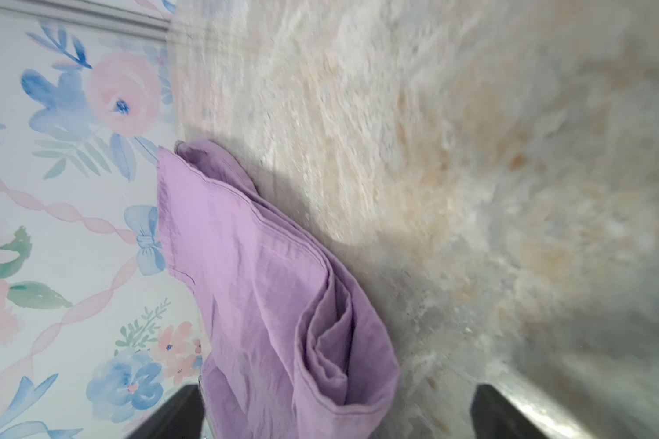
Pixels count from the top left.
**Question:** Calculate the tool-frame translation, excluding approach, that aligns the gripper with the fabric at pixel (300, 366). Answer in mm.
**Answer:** Left 20 mm; down 20 mm

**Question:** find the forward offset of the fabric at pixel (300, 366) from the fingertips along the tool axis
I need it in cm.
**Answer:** About 3.0 cm

